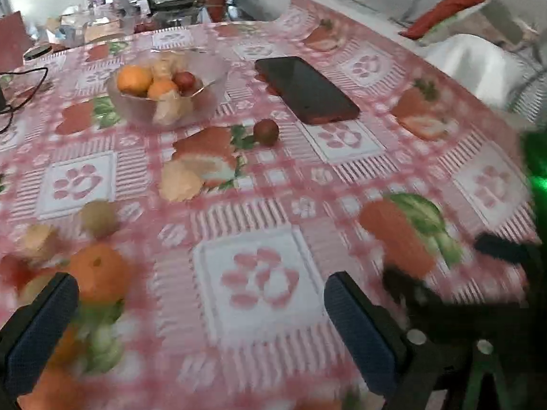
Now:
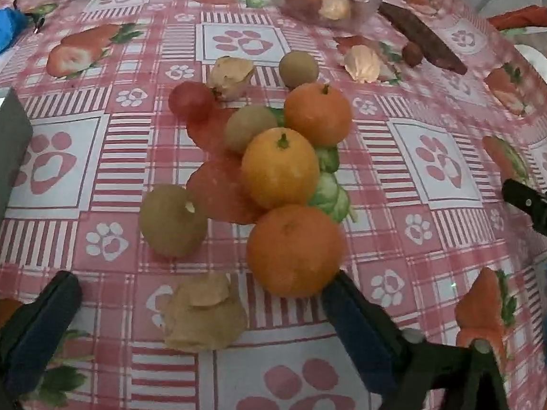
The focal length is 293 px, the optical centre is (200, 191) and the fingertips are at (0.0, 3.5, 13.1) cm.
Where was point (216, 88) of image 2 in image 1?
[24, 259]
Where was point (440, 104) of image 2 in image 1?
[297, 186]
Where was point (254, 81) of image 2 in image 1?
[68, 235]
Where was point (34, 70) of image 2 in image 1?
out of view
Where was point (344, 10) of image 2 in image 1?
[177, 111]
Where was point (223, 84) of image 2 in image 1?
[29, 254]
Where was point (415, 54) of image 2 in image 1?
[265, 132]
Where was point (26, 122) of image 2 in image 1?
out of view
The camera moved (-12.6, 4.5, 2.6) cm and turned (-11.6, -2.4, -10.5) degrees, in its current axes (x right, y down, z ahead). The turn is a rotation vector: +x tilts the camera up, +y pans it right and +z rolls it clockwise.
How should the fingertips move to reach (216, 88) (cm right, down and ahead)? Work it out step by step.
In image 1: (24, 259)
Lens distortion: too large to triangulate
Estimated depth ≈ 15.6 cm
Right of the camera ≈ 0.9 cm
Down from the camera ≈ -5.7 cm
From the fingertips = (right, down, depth) − fingertips = (0.9, -5.7, 15.6) − (0.0, 3.5, 13.1) = (0.9, -9.2, 2.5) cm
Between the fingers? no
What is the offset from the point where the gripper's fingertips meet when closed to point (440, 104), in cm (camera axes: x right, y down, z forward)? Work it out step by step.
In image 1: (297, 186)
Lens distortion: too large to triangulate
Estimated depth ≈ 18.5 cm
Right of the camera ≈ 21.2 cm
Down from the camera ≈ -7.7 cm
From the fingertips = (right, down, depth) − fingertips = (21.2, -7.7, 18.5) − (0.0, 3.5, 13.1) = (21.2, -11.2, 5.4) cm
Between the fingers? no
